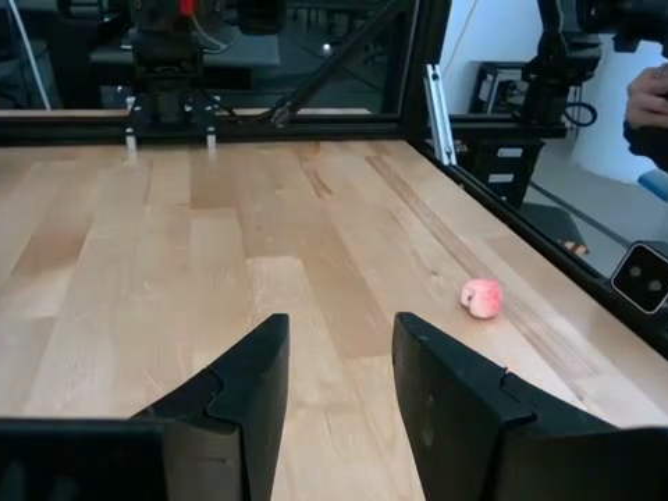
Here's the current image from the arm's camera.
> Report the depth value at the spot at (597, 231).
Around 2.419 meters
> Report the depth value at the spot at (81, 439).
Around 0.033 meters
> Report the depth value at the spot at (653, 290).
Around 0.356 meters
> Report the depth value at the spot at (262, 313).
Around 0.331 meters
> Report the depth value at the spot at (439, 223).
Around 0.485 meters
